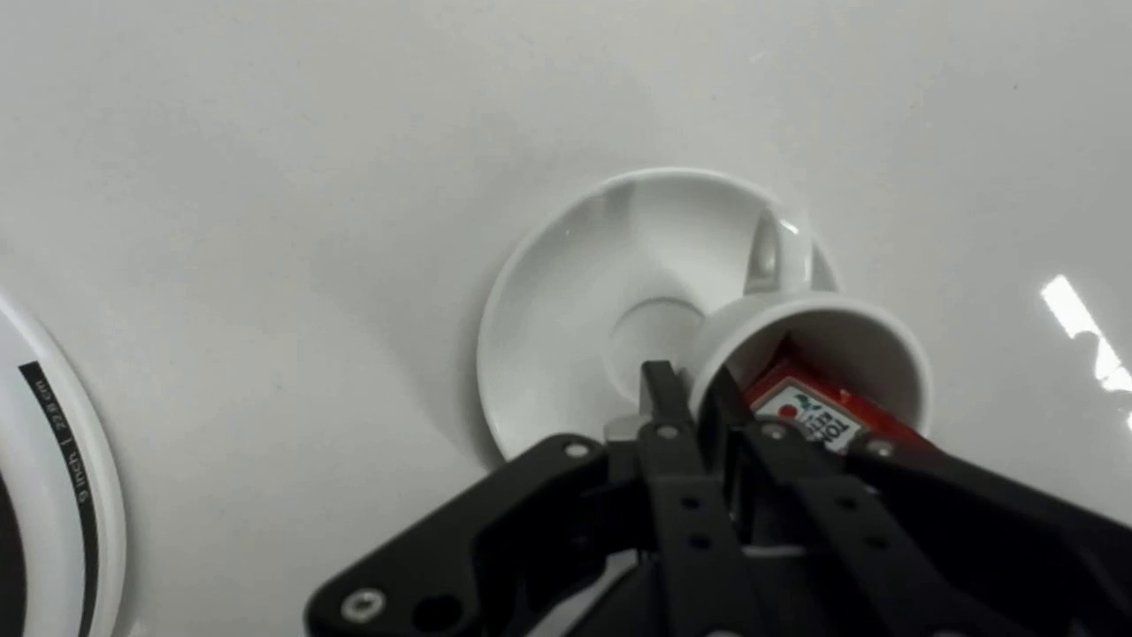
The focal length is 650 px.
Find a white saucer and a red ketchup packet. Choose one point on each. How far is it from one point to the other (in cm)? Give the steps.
White saucer: at (615, 277), depth ≈ 20.8 cm
Red ketchup packet: at (796, 395), depth ≈ 17.4 cm
Offset in the image plane ≈ 5.7 cm
Depth offset = 20.8 − 17.4 = 3.4 cm
Total distance = √(offset in the image plane² + depth offset²) = √(5.7² + 3.4²) = 6.6 cm
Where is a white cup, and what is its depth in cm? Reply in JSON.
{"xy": [854, 339], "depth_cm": 17.7}
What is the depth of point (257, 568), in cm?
21.9
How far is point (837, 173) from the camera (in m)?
0.213
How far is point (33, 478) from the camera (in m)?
0.182
